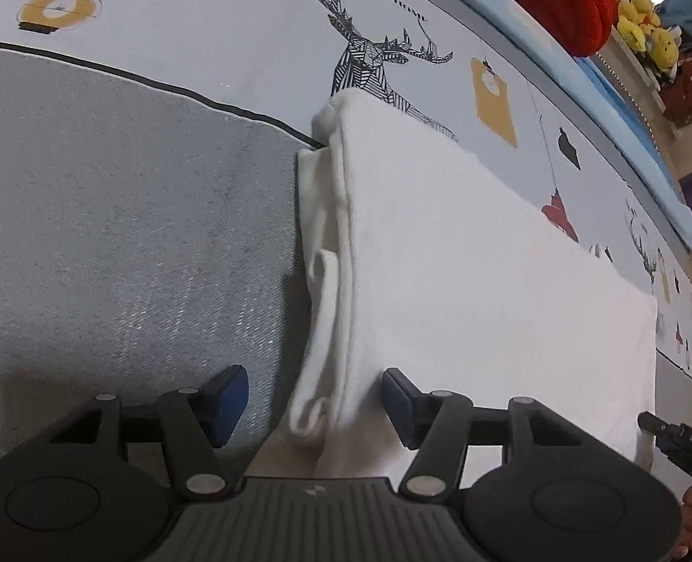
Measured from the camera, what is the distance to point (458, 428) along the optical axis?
3.34 inches

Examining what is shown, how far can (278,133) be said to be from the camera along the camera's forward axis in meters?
0.200

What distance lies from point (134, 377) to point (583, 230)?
0.458 m

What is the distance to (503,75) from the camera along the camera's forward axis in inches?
15.38

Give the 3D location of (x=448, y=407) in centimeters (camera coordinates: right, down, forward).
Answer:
(2.9, 3.5, 9.7)

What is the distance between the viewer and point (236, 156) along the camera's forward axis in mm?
184

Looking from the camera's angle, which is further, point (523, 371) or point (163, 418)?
point (523, 371)

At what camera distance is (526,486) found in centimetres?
5.7

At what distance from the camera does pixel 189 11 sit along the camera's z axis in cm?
19.2

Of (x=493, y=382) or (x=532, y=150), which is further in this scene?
(x=532, y=150)

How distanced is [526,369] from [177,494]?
0.227m

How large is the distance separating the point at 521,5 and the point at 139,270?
32.29 inches

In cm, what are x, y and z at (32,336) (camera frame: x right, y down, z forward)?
(-13.0, 2.3, 11.5)

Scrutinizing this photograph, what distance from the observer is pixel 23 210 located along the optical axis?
0.400ft

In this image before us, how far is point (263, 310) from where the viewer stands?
0.560 ft

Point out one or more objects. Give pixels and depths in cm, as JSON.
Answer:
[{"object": "deer-print cloth", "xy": [403, 49], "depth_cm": 29.3}, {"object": "grey sheet", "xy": [101, 200], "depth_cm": 14.3}, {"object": "white folded garment", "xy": [454, 260], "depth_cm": 20.4}]

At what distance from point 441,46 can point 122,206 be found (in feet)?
1.145

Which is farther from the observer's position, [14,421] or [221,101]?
[221,101]
